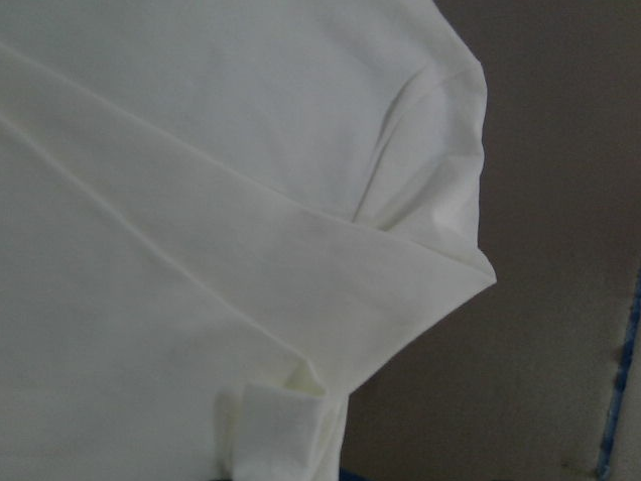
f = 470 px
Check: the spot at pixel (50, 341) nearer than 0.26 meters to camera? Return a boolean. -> true
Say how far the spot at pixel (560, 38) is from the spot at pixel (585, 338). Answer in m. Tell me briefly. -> Close to 0.189 meters.
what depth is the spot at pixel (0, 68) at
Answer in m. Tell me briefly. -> Approximately 0.141 meters.
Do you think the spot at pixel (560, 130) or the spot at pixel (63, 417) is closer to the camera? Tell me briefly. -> The spot at pixel (63, 417) is closer.
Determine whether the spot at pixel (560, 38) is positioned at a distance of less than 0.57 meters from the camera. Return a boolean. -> true
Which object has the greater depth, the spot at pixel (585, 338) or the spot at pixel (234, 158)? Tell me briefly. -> That would be the spot at pixel (585, 338).
